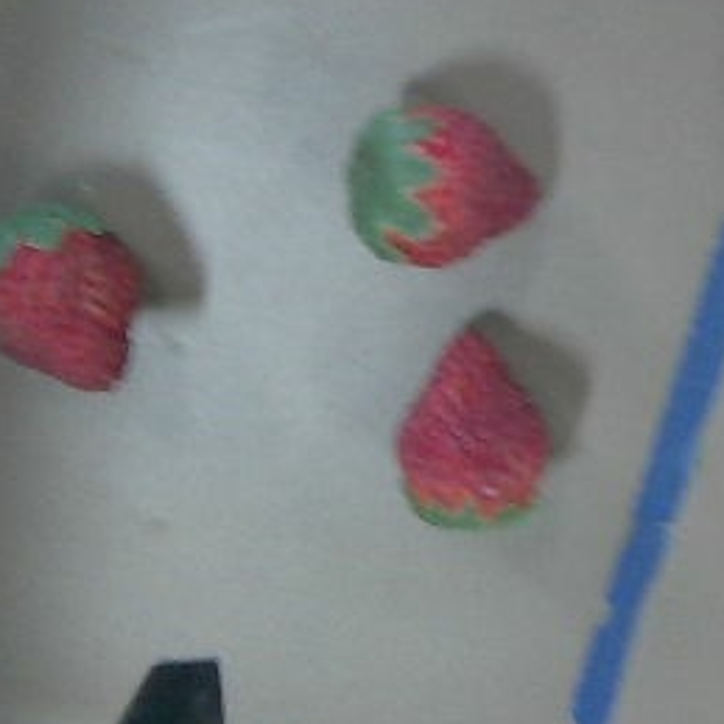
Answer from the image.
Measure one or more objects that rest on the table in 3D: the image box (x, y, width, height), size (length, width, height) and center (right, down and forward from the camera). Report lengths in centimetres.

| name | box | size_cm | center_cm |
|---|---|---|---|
| red strawberry | [347, 103, 195, 165] | [3.0, 2.7, 3.0] | [1.5, -3.6, 23.9] |
| red strawberry | [397, 327, 154, 201] | [2.9, 2.9, 2.8] | [2.4, 1.4, 26.3] |

